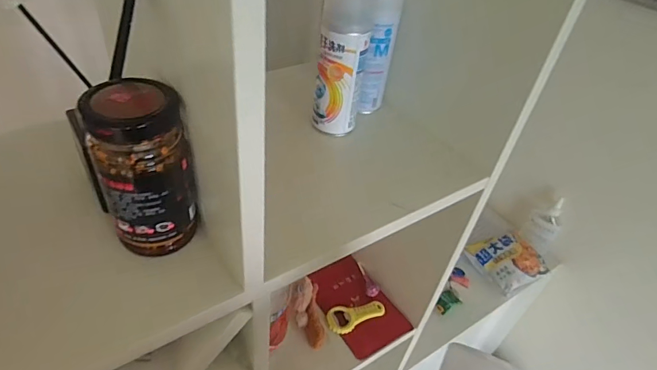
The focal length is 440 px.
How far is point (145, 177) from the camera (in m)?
0.306
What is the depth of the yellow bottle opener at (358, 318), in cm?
71.1
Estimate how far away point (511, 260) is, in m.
1.028
